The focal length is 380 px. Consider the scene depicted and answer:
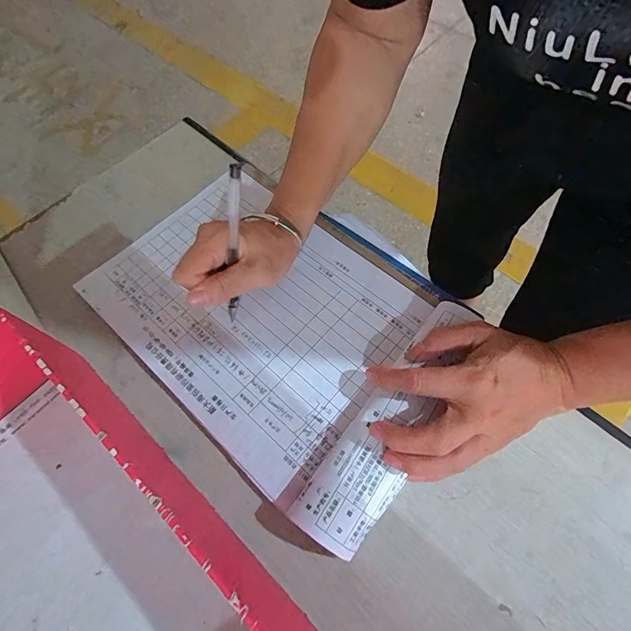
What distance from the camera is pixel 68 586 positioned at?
26.0 centimetres

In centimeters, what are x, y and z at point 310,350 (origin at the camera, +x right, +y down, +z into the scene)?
(-0.4, 3.1, 33.2)

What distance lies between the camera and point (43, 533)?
0.275 m

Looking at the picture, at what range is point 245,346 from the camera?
337 mm

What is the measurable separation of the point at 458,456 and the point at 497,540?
3.23 inches

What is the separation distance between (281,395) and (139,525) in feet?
0.450

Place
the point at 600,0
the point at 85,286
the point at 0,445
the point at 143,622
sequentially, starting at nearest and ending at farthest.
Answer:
the point at 600,0 → the point at 143,622 → the point at 0,445 → the point at 85,286

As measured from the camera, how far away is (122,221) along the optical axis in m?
0.406

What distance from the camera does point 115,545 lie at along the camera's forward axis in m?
0.271

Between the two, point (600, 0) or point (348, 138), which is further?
point (348, 138)

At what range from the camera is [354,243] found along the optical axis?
0.381m

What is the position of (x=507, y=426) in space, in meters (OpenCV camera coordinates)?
(0.138, 0.080, 0.271)

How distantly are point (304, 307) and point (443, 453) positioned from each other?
0.171 m

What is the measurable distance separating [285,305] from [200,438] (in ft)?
0.445

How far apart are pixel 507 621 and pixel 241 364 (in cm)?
26.3

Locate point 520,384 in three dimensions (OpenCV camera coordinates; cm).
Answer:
(14.7, 5.0, 27.0)

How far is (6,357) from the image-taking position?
0.282 meters

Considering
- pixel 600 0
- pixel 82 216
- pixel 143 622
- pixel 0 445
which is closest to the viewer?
pixel 600 0

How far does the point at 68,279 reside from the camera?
374mm

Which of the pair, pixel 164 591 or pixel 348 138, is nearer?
pixel 164 591

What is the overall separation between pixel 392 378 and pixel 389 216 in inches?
43.94

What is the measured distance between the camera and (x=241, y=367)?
32.8 cm
